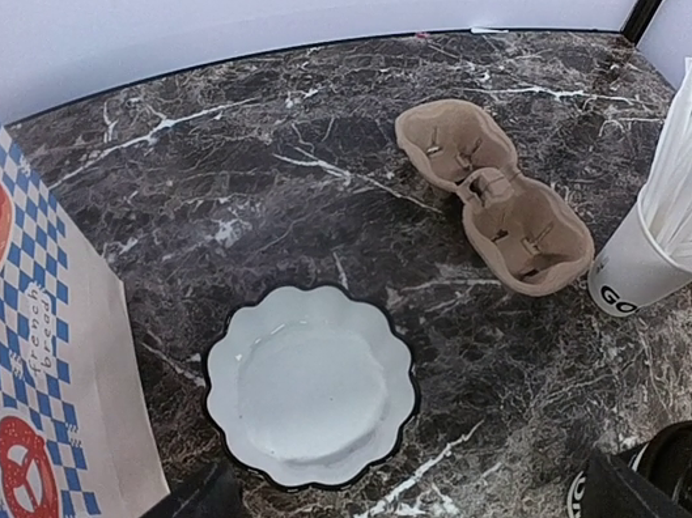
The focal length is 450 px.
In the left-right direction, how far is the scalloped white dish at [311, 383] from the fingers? 0.066 m left
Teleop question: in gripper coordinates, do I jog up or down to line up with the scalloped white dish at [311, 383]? down
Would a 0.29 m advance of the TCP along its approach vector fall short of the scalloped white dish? no
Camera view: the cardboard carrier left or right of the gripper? right
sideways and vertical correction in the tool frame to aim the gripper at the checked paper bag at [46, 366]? 0.177 m left / 0.034 m down
